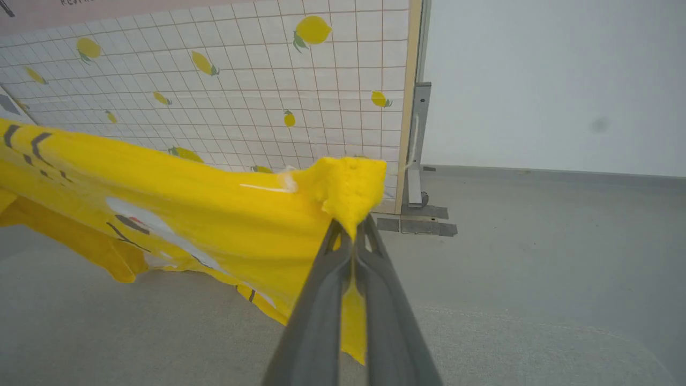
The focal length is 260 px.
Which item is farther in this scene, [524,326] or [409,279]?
[409,279]

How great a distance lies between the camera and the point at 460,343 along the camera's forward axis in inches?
12.22

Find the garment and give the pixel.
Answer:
(187, 208)

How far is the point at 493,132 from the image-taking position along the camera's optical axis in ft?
2.688

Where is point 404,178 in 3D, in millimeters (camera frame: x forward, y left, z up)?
(802, -185, 38)

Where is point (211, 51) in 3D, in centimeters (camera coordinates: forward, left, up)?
(60.0, 30.3, 32.1)

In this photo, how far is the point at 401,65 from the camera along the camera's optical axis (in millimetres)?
551

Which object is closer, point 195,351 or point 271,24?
point 195,351

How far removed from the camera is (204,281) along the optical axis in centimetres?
39.8

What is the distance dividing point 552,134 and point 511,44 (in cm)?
32.2

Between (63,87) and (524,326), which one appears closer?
(524,326)

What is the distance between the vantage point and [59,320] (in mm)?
358

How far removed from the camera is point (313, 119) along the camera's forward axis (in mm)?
685

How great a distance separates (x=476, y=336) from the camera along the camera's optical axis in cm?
31.6

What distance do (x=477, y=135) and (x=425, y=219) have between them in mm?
312

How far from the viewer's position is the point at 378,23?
504 mm

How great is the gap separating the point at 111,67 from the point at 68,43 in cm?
11.5

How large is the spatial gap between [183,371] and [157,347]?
0.054 meters
